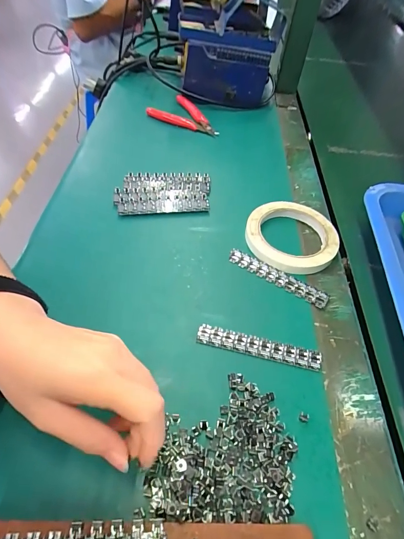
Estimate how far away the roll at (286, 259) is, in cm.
39.3
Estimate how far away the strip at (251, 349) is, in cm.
30.4
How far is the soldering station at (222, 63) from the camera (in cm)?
58.7
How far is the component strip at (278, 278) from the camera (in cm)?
35.8
